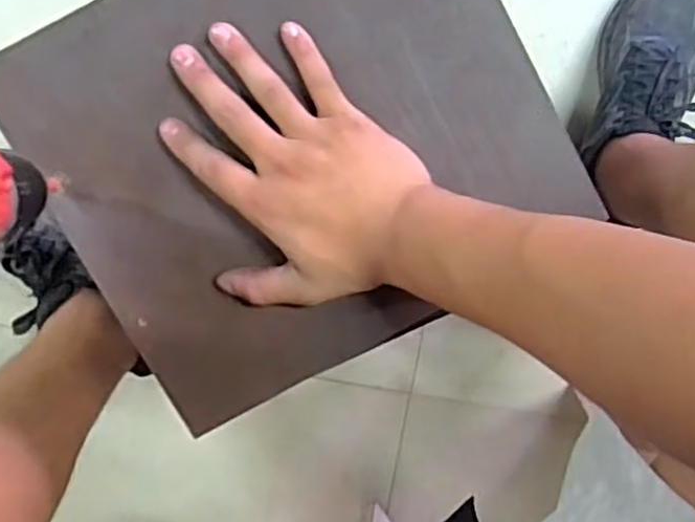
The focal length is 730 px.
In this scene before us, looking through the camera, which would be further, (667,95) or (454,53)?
(667,95)

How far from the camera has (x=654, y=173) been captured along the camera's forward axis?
530mm

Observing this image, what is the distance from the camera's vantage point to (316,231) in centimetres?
42.1

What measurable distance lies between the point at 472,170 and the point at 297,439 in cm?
51.0

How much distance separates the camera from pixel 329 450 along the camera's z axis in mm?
860

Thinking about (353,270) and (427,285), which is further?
(353,270)

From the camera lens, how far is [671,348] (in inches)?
9.18

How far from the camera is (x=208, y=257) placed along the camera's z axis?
47.0cm

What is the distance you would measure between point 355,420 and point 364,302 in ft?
1.344

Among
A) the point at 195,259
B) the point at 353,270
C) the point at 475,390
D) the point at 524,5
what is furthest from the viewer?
the point at 475,390

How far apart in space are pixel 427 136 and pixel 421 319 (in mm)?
116

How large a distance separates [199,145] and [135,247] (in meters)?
0.080

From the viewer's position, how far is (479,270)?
33.4 cm

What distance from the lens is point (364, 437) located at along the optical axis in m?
0.850

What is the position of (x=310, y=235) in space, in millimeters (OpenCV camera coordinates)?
(-19, -15, 423)

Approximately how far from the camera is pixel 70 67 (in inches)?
18.02

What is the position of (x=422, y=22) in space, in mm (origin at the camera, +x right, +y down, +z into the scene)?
(45, -144, 430)

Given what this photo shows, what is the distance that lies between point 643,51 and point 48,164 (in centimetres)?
51.1

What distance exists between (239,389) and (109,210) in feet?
0.447

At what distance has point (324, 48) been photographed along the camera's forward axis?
44.0cm

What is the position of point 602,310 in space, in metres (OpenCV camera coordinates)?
(0.096, 0.019, 0.265)

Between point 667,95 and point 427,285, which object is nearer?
point 427,285

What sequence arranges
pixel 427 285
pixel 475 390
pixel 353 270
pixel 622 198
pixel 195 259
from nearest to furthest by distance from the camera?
pixel 427 285
pixel 353 270
pixel 195 259
pixel 622 198
pixel 475 390
